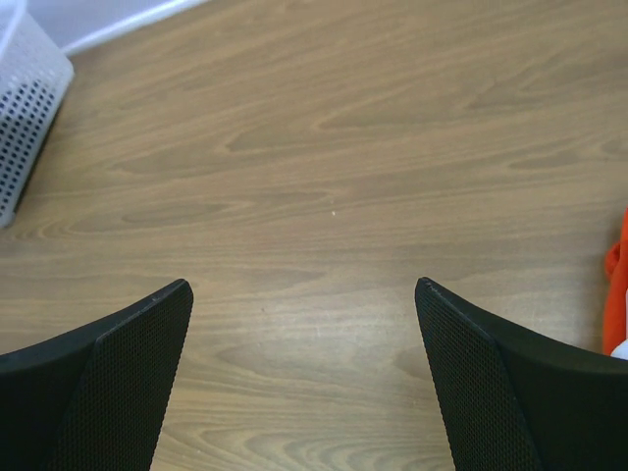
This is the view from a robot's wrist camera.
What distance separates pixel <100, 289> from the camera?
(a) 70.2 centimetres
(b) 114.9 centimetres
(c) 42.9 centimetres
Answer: c
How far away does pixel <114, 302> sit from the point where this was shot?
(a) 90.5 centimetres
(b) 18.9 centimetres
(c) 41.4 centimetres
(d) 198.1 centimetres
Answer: c
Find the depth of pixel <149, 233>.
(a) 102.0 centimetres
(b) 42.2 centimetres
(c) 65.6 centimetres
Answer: b
